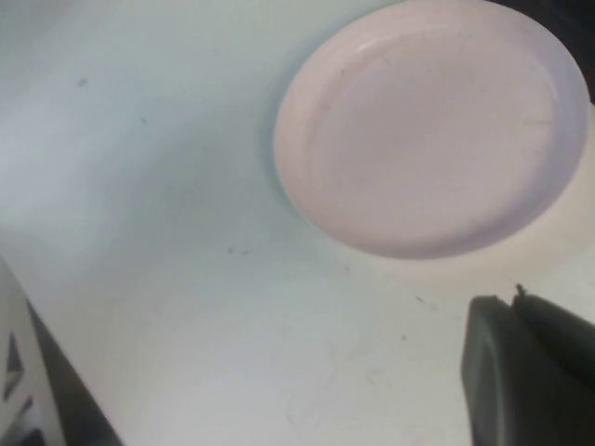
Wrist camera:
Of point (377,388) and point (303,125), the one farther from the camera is point (303,125).
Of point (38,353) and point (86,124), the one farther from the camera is point (86,124).
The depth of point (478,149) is 351 millimeters.
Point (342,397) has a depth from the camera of 322 millimeters.
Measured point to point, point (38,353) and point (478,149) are 321 millimeters apart.
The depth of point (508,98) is 357 millimeters.
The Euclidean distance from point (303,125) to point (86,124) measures 189 millimeters.
